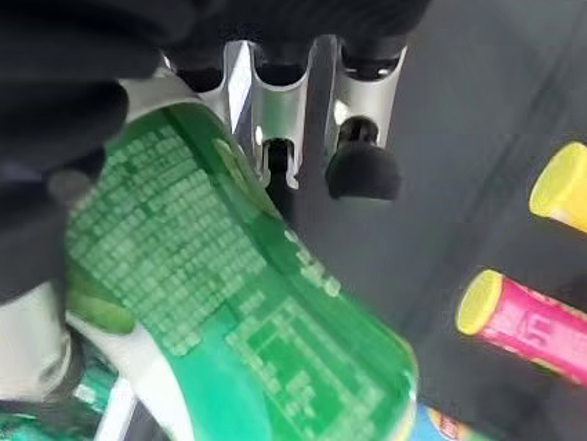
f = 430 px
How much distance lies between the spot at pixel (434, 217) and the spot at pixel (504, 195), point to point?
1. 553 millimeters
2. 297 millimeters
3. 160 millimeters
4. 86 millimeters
4. 86 millimeters

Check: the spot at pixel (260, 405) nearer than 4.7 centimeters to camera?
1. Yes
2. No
2. No

